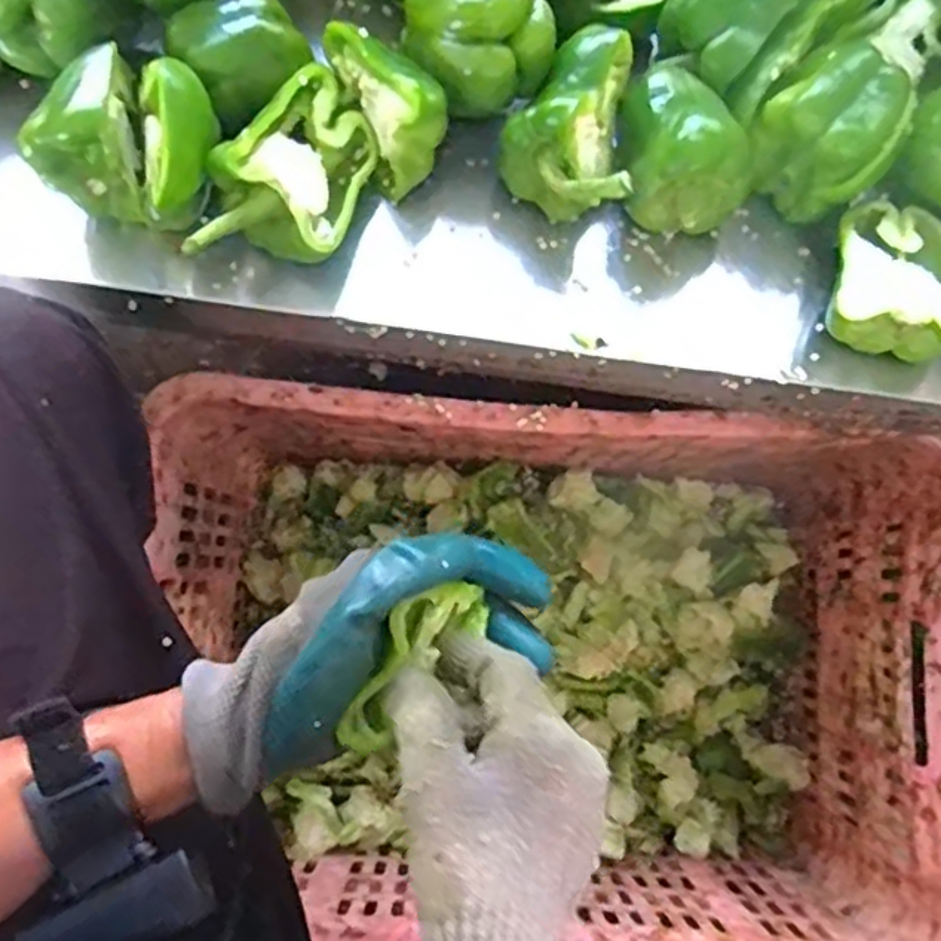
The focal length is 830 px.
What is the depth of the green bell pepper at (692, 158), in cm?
47.6
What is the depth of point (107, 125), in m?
0.417
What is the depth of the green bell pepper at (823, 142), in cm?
47.7
